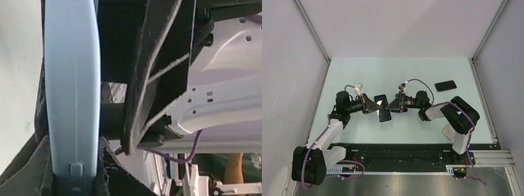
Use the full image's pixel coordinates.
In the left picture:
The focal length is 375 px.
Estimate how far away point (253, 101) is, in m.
0.470
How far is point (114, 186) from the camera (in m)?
0.092
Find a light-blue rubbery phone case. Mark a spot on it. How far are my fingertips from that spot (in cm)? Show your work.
Where the fingertips would meet: pixel (74, 142), depth ≈ 14.9 cm
Light-blue rubbery phone case: pixel (72, 57), depth ≈ 8.3 cm
Ahead = object depth - fingertip depth = 8.3 - 14.9 = -6.6 cm
Right of the fingertips ≈ 0.0 cm
Down from the fingertips ≈ -2.7 cm
Distance = sqrt(ahead^2 + right^2 + down^2) = sqrt((-6.6)^2 + 0.0^2 + (-2.7)^2) = 7.1 cm
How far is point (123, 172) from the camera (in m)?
0.101
